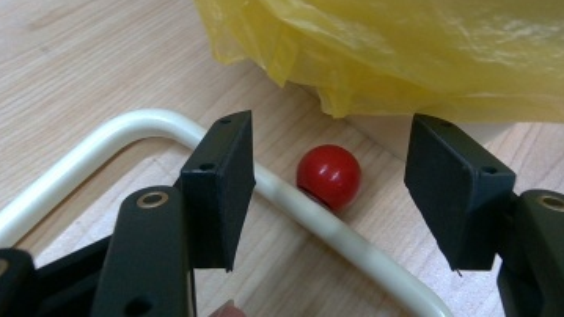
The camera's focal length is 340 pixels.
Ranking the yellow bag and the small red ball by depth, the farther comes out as the small red ball.
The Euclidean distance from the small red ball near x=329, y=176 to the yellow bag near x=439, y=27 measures 7cm.
